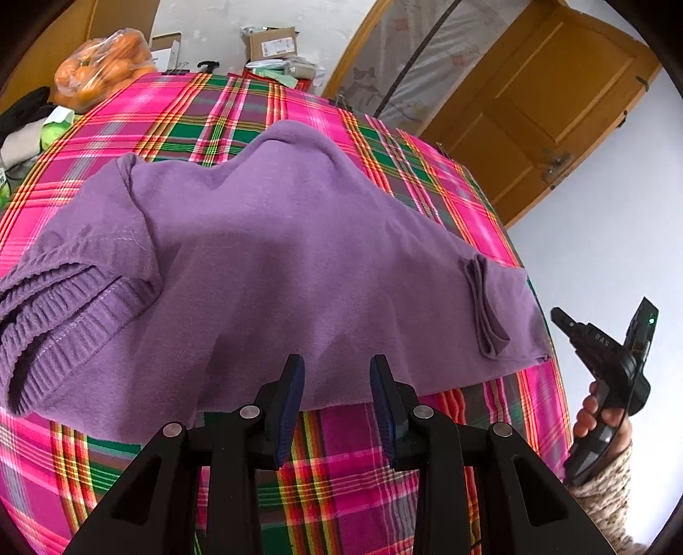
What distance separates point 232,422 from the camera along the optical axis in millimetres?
69

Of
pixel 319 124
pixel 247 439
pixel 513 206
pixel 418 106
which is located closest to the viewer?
pixel 247 439

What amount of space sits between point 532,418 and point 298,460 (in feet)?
0.924

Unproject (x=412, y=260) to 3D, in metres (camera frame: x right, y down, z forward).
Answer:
(0.062, -0.029, 0.222)

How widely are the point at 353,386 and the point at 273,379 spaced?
5.0 centimetres

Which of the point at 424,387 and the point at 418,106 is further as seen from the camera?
the point at 418,106

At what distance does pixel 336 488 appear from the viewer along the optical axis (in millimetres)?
125

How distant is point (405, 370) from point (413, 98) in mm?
1829

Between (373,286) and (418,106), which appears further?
(418,106)

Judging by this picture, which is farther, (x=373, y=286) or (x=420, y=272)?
(x=420, y=272)

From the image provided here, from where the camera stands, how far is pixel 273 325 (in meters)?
0.142

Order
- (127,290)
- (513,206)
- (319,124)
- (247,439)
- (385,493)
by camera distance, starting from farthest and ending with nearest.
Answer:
(513,206) > (319,124) > (385,493) > (127,290) > (247,439)

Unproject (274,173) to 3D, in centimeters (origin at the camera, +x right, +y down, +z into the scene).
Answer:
(-4.7, -8.5, 16.9)

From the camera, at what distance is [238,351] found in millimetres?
129

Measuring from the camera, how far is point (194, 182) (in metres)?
0.161

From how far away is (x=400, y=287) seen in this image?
0.669 feet

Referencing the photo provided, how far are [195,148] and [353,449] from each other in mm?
290

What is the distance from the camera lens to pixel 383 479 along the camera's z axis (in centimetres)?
13.8

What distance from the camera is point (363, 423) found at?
0.503ft

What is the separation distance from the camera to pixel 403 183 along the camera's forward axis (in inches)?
13.09

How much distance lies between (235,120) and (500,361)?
0.407 metres

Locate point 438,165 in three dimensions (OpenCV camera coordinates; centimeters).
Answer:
(19.5, -25.6, 45.4)
